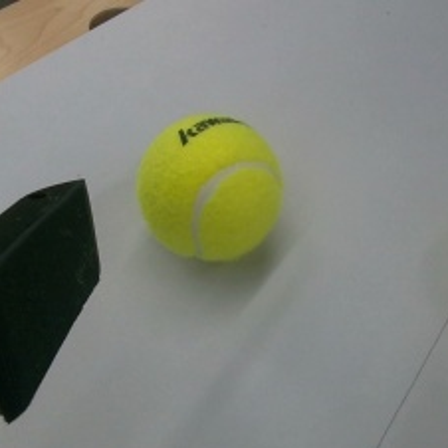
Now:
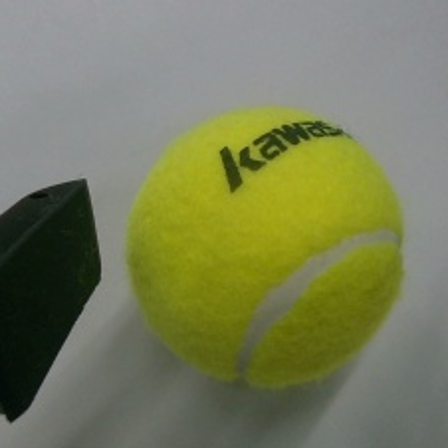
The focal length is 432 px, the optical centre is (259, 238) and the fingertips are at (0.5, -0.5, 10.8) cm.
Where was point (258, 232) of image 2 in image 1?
[195, 160]
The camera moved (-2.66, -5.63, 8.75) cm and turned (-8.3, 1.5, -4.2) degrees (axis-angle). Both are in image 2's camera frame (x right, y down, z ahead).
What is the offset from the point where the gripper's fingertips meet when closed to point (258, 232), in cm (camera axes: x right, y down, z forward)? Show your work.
Match in image 1: (195, 160)
Lens distortion: small
Without the rotation = (195, 160) rotated by (8.3, -1.5, 4.2) degrees = (189, 88)
Parallax in y = 88 - 232 = -144 px
Pixels from centre = 88 - 238 = -150 px
Depth = (focal length · move down - pixels from centre · move ahead) / parallax = (432 · (-5.63) - (-150) · 8.75) / (-144) = (-2432.16 - (-1312.5)) / (-144) = -1119.66 / (-144) = 7.8 cm
Right of the camera = (x - centre x) · depth / focal length = (258 - 259) · 7.8 / 432 = 0.0 cm
Down from the camera = (y - centre y) · depth / focal length = (232 - 238) · 7.8 / 432 = -0.1 cm
Offset = (right, down, depth) - fingertips = (0.0, -0.1, 7.8) - (0.5, -0.5, 10.8) = (-0.5, 0.4, -3.0) cm
Between the fingers? maybe
